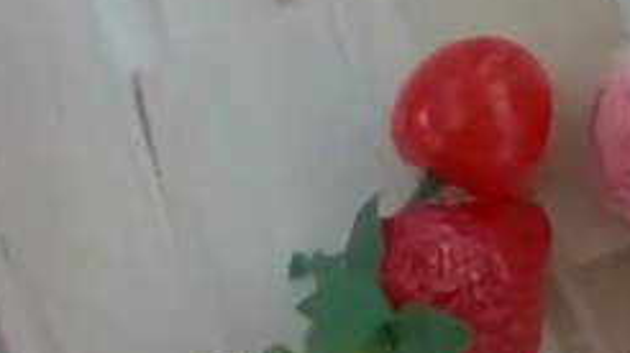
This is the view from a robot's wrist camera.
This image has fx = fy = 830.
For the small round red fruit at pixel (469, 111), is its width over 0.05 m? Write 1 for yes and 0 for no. 0
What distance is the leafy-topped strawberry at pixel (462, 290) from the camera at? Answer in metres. Approx. 0.116 m
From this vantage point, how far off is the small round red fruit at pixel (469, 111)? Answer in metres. Approx. 0.121 m
